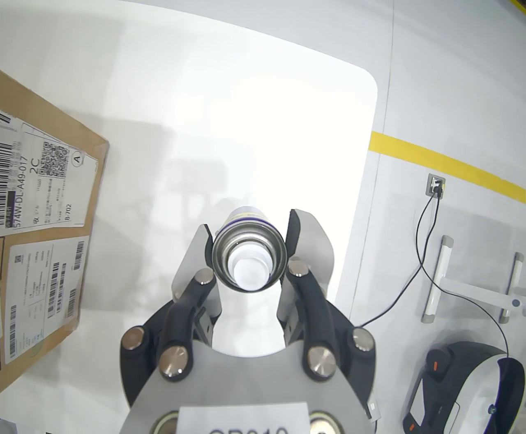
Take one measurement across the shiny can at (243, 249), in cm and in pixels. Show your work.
True size: about 3.9 cm
Opposite edges: (221, 227), (276, 282)
Apparent size = sqrt((276 - 221)^2 + (282 - 227)^2) = 78 px
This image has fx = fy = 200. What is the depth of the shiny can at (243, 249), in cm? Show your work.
Depth = focal length * true size / apparent size = 200 * 3.9 / 78 = 10.0 cm
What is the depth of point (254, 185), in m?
0.25
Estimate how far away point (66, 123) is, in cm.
16.1
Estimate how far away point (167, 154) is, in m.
0.24
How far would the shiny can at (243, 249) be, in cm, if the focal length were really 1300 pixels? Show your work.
Depth = focal length * true size / apparent size = 1300 * 3.9 / 78 = 65.0 cm
